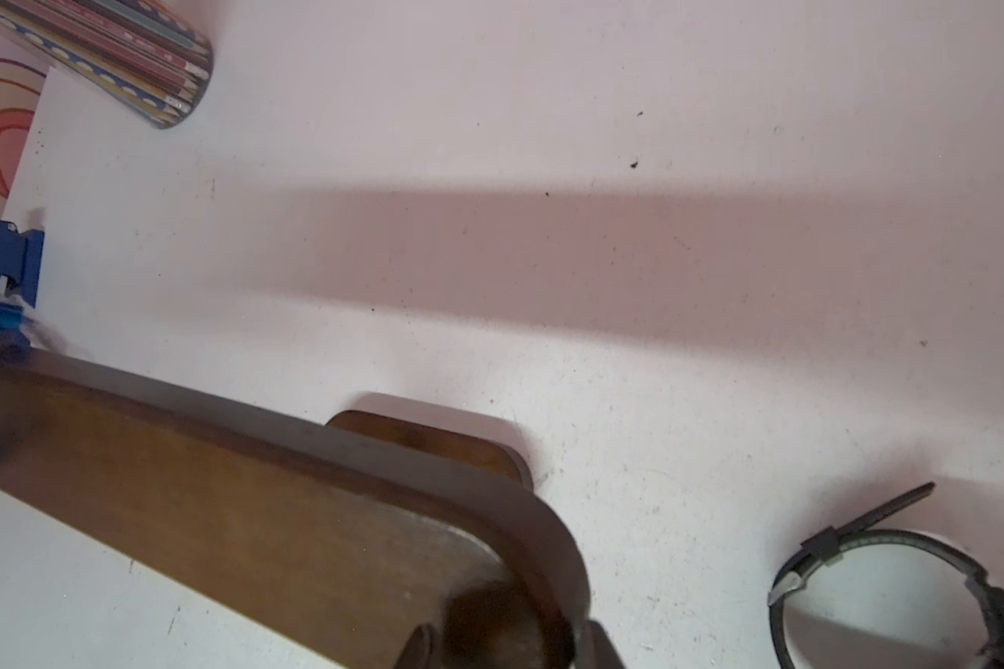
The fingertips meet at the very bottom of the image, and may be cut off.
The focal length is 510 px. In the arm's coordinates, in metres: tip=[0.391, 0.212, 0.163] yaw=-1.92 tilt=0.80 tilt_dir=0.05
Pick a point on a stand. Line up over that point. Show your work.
Stand: at (245, 504)
Where the gripper would land: (513, 650)
Gap right in the image: about -0.063 m
Gap up in the image: about 0.024 m
Image right, in the arm's axes = (cos(yaw), sin(yaw)) = (cos(-1.92), sin(-1.92)) = (-0.342, -0.940)
Image up, in the arm's axes = (-sin(yaw), cos(yaw)) = (0.940, -0.342)
Move = gap right * image right + gap up * image up = -0.063 * (-0.342, -0.940) + 0.024 * (0.940, -0.342) = (0.044, 0.051) m
Goal = tip + move = (0.391, 0.212) + (0.044, 0.051) = (0.435, 0.263) m
Distance to move = sqrt(0.044^2 + 0.051^2) = 0.067 m
Lined up to begin with (within 0.02 m)? 0.067 >= 0.02, so no
